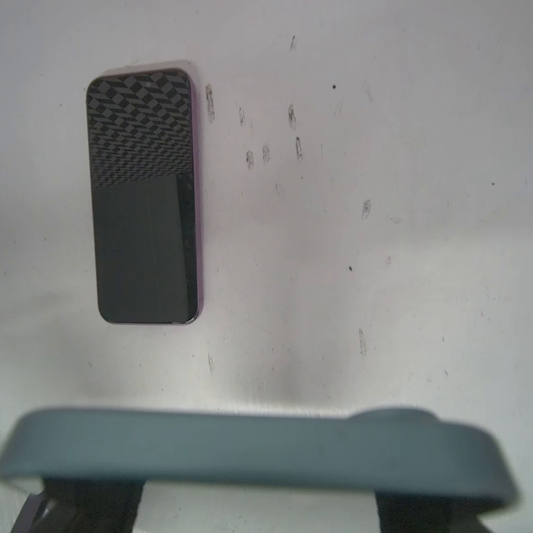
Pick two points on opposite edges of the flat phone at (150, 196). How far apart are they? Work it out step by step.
Actual size ≈ 7.3 cm
Edges: (91, 200), (196, 194)
Apparent size = √((196 − 91)² + (200 − 194)²) = 105 px
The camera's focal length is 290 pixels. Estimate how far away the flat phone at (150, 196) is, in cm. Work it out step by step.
Depth = focal length × actual size / apparent size = 290 × 7.3 / 105 = 20.2 cm
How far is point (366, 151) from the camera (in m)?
0.18
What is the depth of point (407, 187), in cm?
17.9
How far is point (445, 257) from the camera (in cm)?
17.8
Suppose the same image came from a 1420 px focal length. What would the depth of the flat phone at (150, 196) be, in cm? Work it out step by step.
Depth = focal length × actual size / apparent size = 1420 × 7.3 / 105 = 98.7 cm
